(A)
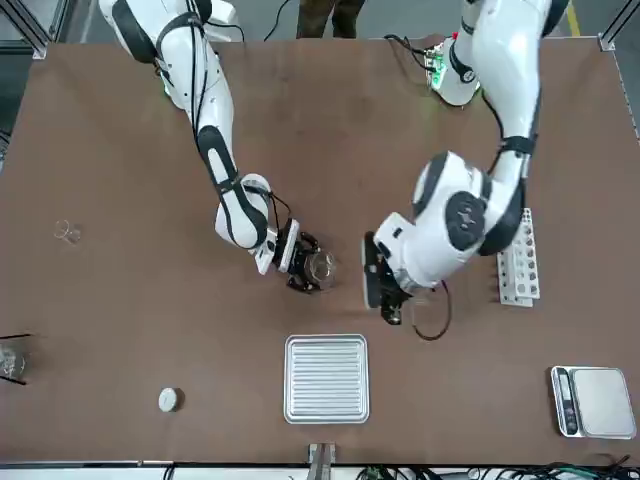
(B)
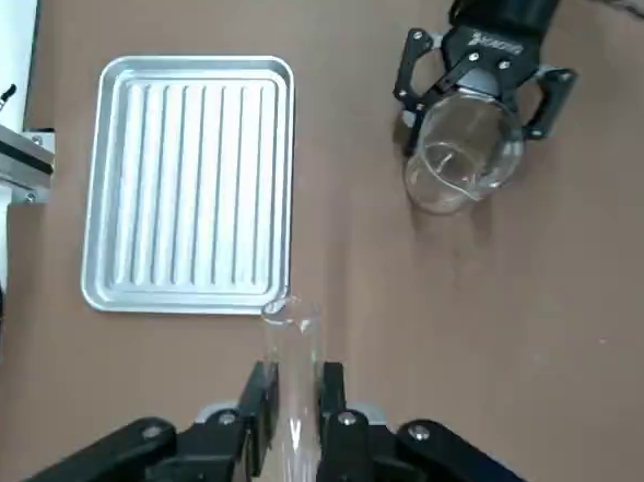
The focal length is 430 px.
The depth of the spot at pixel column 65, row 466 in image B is 9.0 cm.
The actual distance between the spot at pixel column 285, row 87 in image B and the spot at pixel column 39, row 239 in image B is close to 29.2 cm.
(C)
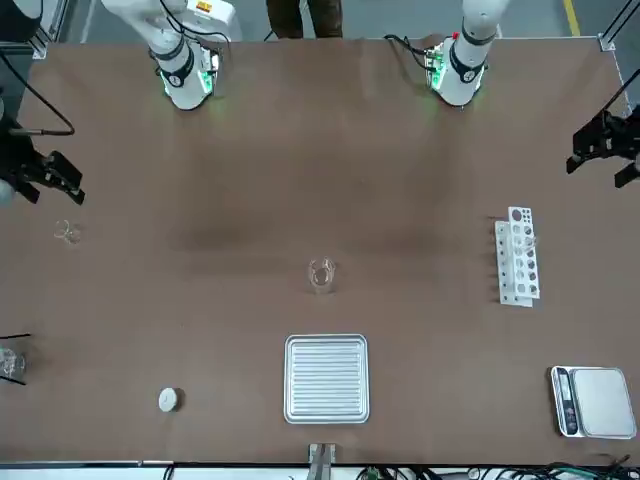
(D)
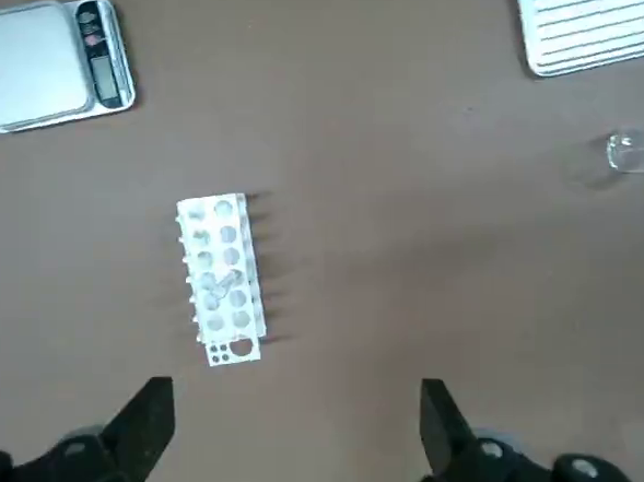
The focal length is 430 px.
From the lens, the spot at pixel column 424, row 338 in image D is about 67.3 cm away.
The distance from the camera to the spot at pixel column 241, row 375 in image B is 40.1 cm.
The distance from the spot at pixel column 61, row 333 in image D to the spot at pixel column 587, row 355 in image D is 84.0 cm.
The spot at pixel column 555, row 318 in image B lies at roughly 39.8 cm from the camera.
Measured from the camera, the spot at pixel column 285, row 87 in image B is 43.3 cm away.
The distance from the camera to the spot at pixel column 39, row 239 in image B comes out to 42.4 cm.
